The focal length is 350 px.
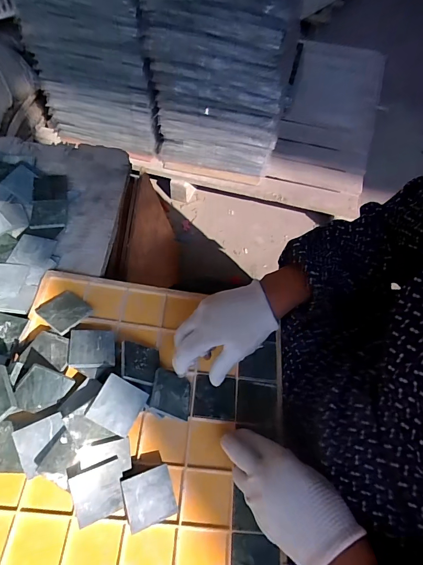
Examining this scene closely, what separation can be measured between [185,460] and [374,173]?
5.328 feet

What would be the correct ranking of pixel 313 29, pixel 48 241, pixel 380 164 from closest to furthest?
pixel 48 241 → pixel 380 164 → pixel 313 29

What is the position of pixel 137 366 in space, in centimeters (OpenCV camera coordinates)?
(-8.3, 9.5, 39.9)

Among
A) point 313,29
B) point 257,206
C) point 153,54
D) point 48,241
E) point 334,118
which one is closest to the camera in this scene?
point 48,241

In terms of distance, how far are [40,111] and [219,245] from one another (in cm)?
83.3

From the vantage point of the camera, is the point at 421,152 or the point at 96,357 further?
the point at 421,152

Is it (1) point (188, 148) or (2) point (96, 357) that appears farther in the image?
(1) point (188, 148)

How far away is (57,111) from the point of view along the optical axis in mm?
1136

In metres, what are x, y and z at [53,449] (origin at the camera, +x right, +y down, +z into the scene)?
(-0.157, 0.166, 0.350)

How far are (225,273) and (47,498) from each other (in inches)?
30.74

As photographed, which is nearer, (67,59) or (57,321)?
(57,321)

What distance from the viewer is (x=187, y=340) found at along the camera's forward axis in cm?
37.3

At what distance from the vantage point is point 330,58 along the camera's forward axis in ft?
5.588

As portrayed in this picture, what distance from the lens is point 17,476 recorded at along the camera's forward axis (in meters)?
0.355

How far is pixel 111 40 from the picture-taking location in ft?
3.169

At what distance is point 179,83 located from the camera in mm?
974

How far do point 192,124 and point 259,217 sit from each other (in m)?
0.378

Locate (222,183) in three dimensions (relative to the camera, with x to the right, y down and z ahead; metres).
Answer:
(0.036, -0.330, 1.173)

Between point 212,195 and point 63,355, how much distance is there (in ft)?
3.179

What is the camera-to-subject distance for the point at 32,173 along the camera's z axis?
555 mm

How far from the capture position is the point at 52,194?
541 millimetres

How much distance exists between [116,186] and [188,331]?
31.6 centimetres

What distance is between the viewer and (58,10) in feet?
3.097
